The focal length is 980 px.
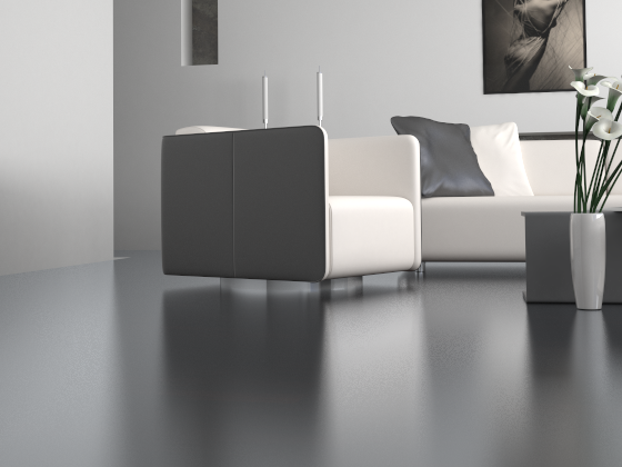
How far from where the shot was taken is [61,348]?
2407 mm

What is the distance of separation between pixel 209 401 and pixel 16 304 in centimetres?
199

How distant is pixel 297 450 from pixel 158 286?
2.95m

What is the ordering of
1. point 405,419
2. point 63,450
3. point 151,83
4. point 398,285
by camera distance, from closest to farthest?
1. point 63,450
2. point 405,419
3. point 398,285
4. point 151,83

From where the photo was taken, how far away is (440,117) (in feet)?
24.3

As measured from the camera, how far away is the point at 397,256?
4217mm

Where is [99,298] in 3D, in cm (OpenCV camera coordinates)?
(-81, 25, 372)

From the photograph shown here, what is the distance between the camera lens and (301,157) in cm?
383

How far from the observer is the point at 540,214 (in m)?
3.43

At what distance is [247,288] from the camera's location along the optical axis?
4.10m

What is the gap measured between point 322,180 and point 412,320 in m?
0.99

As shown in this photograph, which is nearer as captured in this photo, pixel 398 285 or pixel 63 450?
pixel 63 450

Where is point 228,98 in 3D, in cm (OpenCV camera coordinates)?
(-66, -108, 773)

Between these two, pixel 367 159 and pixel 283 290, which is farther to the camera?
pixel 367 159

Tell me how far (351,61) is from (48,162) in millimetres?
2857

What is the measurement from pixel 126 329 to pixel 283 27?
522cm

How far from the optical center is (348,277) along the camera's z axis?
399cm

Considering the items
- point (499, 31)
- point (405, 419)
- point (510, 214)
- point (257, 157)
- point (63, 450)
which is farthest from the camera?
point (499, 31)

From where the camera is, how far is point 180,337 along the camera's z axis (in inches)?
102

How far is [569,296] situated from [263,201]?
1.25 meters

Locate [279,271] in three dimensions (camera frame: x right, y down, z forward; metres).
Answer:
(-0.13, 0.15, 3.92)

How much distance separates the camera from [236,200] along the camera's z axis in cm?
404

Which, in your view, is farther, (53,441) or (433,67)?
(433,67)
